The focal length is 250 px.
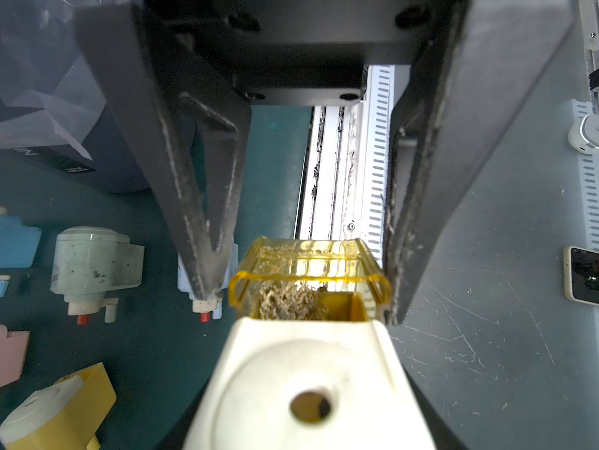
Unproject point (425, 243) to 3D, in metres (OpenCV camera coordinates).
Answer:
(0.036, 0.005, 0.071)

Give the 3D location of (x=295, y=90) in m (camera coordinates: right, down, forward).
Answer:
(-0.001, -0.049, 0.096)

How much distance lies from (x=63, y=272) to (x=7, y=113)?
0.15m

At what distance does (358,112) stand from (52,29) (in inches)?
13.95

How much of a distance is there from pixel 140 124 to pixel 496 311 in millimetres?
463

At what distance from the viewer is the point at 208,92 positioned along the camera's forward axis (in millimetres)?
79

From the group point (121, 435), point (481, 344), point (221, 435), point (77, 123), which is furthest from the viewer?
point (481, 344)

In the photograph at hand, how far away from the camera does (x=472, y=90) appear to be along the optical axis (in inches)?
1.95

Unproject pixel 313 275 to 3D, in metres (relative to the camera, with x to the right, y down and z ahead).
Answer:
(0.005, 0.015, 0.083)

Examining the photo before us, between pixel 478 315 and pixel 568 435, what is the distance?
18.6cm

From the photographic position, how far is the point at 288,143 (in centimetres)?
38.7

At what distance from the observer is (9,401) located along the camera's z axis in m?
0.31

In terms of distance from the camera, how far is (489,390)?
343mm

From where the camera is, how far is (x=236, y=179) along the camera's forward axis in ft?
0.35

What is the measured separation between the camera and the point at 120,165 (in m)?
0.28

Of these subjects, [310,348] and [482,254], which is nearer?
[310,348]

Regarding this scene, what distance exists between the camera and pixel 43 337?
0.32 m

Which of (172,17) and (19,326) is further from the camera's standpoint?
(19,326)

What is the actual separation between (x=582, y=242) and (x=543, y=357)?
0.18 meters

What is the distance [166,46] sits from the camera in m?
0.06

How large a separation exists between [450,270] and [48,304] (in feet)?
1.77

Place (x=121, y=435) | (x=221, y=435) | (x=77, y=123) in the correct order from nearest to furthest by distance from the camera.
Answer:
1. (x=221, y=435)
2. (x=77, y=123)
3. (x=121, y=435)
